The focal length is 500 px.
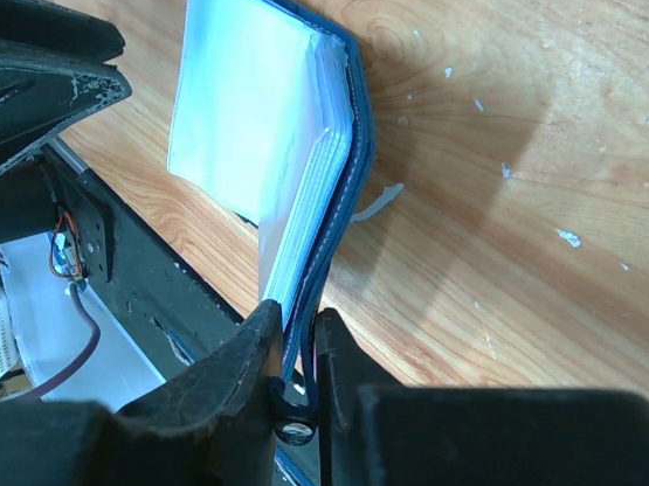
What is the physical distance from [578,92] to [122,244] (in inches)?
13.16

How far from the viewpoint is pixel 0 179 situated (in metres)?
0.389

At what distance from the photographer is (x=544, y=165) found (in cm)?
14.1

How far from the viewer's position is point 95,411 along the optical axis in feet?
0.120

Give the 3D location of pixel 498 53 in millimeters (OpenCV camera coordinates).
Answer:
(49, -53, 141)

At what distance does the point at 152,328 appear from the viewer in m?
0.377

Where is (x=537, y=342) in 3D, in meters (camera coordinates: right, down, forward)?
(0.067, 0.032, 0.159)

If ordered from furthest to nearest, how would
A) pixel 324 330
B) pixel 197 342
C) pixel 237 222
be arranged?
1. pixel 197 342
2. pixel 237 222
3. pixel 324 330

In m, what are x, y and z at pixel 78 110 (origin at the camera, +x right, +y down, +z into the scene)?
(-0.099, -0.054, 0.201)

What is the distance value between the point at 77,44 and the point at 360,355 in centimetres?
19.2

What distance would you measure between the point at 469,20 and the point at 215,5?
10.7cm

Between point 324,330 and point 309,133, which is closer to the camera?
point 324,330

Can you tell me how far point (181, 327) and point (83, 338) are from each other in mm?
260

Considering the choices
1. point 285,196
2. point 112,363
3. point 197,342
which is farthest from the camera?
point 112,363

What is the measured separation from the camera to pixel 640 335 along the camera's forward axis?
136mm

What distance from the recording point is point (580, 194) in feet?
0.448

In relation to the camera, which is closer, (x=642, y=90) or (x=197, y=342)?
(x=642, y=90)

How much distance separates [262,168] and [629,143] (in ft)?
0.473

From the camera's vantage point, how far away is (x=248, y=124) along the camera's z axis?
0.724ft

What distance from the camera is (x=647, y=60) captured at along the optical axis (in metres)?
0.117

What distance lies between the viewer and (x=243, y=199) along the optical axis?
24.1 cm

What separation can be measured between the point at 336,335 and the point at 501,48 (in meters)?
0.093
